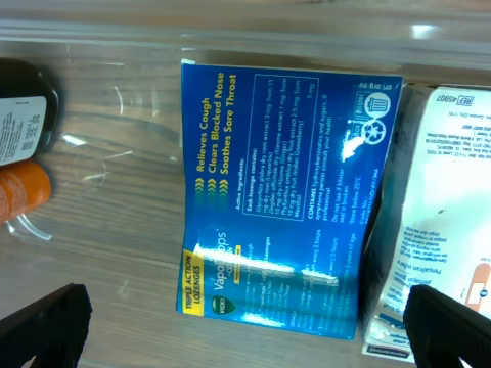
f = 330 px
1. Planning a pinch grasp on the blue box: how wide is it?
about 72 mm
2. What's your best estimate of how long the blue box is?
about 107 mm
3. For this image, determine the depth of the container at column 113, row 46.
about 162 mm
